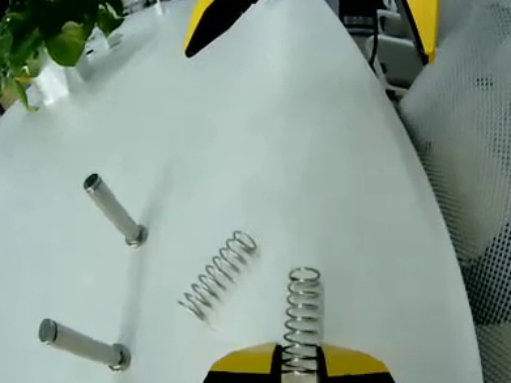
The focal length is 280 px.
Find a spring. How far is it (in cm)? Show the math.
Location: (212, 281)
Edge pixels: (190, 311), (249, 235)
Size in the image = sqrt((249 - 190)^2 + (311 - 235)^2) = 96 px
True size ≈ 5.6 cm
Distance from the camera = focal length * true size / size in the image = 280 * 5.6 / 96 = 16.3 cm
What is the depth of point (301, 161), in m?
0.197
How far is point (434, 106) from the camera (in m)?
0.193
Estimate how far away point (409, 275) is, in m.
0.143
